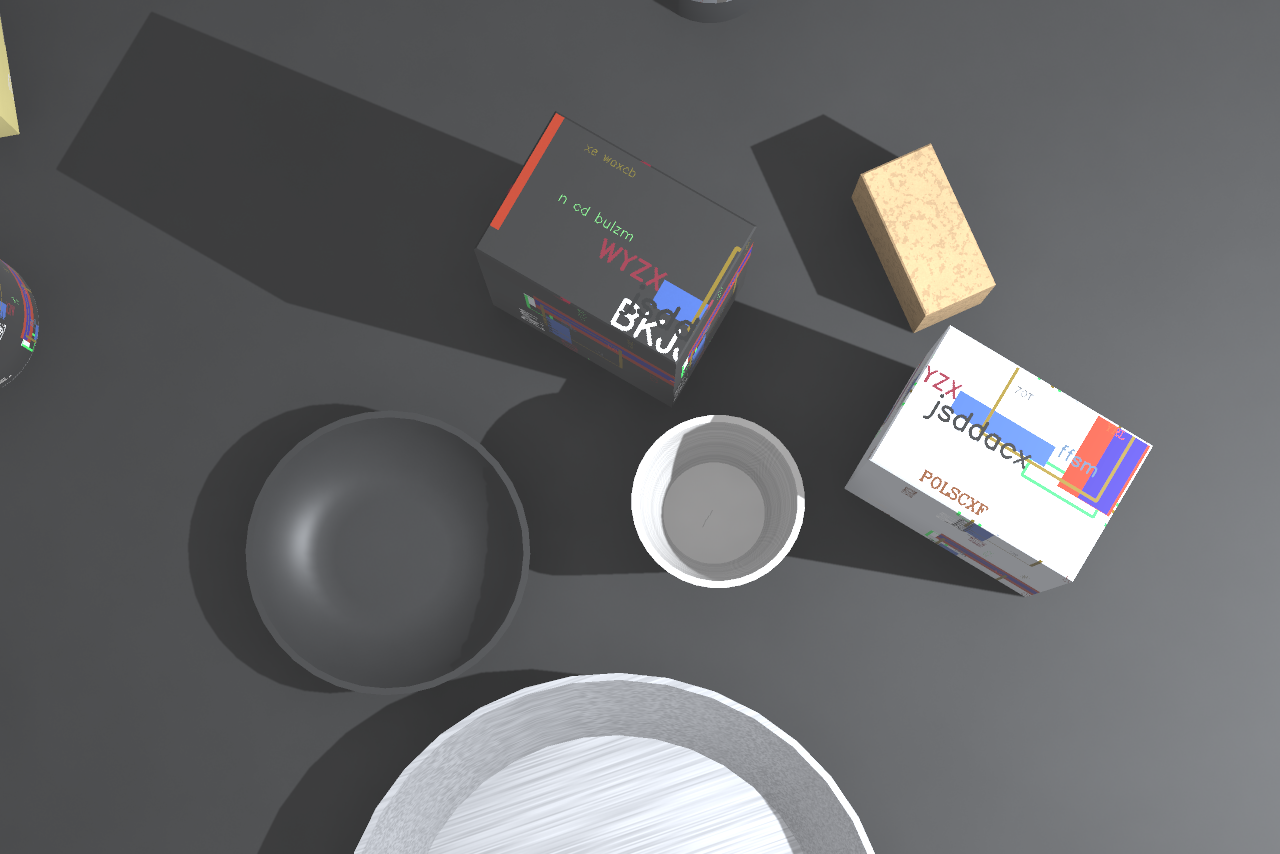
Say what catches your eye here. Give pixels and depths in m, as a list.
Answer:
- bowl (387, 552): 1.398 m
- box (922, 238): 1.353 m

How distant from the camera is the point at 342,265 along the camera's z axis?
4.640ft

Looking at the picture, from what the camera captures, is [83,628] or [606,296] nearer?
[606,296]

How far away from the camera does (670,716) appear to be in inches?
54.00

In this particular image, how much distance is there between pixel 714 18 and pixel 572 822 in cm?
36.7

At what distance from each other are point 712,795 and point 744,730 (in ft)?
0.144

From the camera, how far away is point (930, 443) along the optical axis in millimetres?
1251

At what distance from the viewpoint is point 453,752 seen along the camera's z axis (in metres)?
1.359

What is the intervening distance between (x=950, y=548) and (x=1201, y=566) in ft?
0.378

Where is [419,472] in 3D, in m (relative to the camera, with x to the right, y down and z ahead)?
(-0.099, 0.020, 1.399)

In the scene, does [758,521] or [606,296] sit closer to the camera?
[606,296]

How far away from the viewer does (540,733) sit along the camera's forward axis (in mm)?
1379

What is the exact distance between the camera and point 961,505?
4.097 ft

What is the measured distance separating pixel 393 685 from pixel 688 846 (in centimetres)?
14.9

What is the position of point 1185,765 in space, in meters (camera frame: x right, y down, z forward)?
(0.243, 0.151, 1.393)

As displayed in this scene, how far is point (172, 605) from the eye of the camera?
4.593ft

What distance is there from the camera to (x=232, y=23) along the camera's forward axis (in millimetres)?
1425
